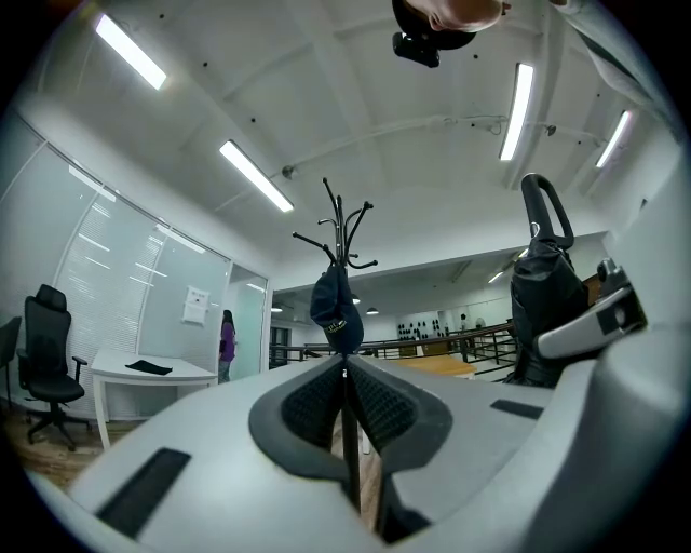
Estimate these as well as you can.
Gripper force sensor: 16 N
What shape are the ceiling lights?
long, thin rectangles

Range to the coat rack at pixel (343, 243)?
0.68 m

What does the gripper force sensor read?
The gripper force sensor reads 16 N.

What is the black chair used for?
sitting on

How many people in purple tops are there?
There is one person in a purple top.

